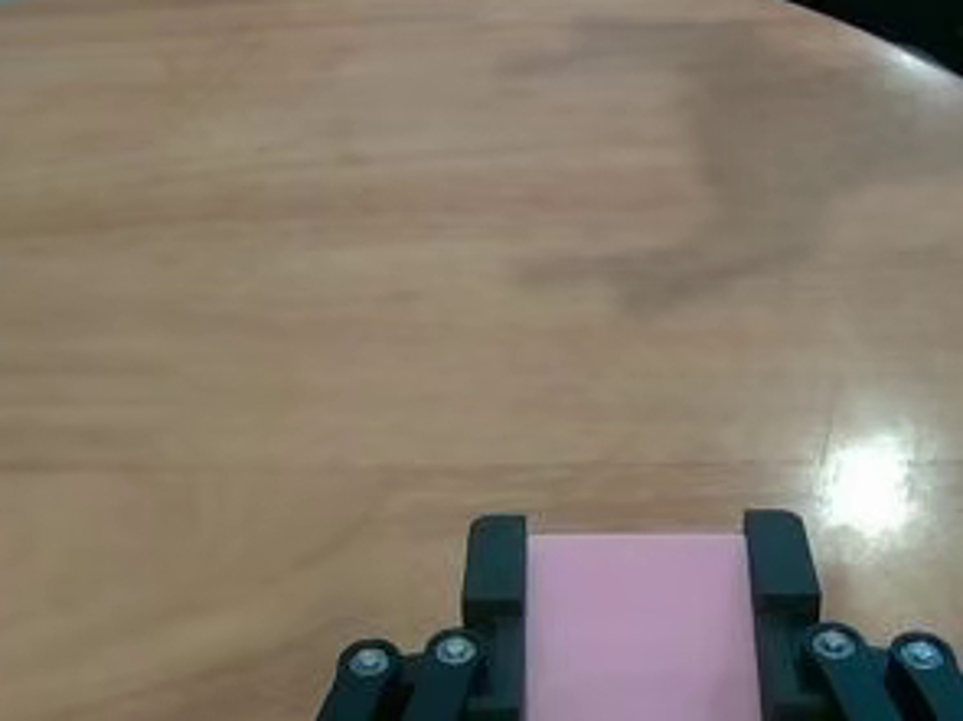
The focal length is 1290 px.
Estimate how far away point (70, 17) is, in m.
0.463
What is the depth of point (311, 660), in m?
0.283
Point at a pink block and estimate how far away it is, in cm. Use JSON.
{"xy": [641, 621], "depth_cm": 16.1}
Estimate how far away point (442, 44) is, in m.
0.434
